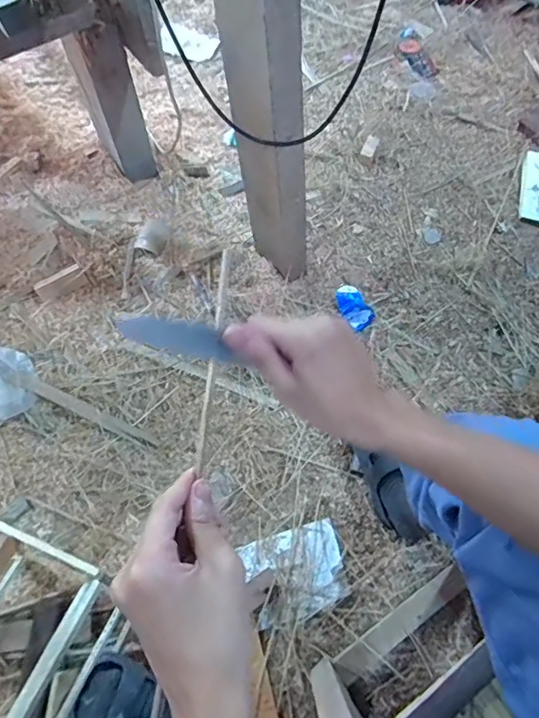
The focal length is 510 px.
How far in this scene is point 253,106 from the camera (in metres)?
0.761

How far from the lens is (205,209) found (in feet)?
4.023

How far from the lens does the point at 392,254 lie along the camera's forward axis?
3.827 ft

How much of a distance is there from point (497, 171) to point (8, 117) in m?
1.215

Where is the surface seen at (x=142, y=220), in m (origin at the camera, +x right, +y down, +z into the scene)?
(-0.290, -0.321, 1.191)

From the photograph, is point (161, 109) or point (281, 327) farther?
point (161, 109)

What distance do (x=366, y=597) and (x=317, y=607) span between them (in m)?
0.081

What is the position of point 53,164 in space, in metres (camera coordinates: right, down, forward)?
(-0.500, -0.455, 1.214)

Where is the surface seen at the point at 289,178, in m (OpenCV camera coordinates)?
(0.036, -0.308, 0.851)

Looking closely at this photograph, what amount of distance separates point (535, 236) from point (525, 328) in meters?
0.263

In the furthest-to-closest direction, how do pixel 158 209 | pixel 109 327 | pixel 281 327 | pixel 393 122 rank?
pixel 393 122
pixel 158 209
pixel 109 327
pixel 281 327

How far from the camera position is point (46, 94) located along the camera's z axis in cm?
139.2

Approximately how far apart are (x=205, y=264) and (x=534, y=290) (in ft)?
2.424

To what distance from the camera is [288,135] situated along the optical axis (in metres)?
0.759

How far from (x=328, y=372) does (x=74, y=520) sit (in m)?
0.727

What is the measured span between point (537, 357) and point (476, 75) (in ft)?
3.057

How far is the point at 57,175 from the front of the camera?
3.939 feet

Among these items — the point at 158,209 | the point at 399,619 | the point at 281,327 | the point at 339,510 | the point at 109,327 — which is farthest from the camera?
the point at 158,209

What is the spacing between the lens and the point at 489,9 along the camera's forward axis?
149.6 centimetres

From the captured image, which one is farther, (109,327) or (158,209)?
(158,209)

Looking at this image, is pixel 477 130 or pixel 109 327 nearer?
pixel 109 327

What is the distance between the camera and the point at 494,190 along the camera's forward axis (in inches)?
48.60

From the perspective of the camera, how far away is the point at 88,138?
1.281 m
